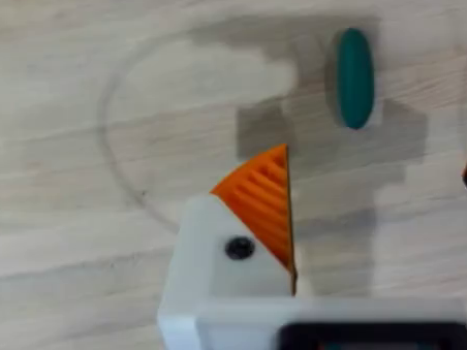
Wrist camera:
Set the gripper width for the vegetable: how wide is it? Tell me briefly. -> About 1.3 inches.
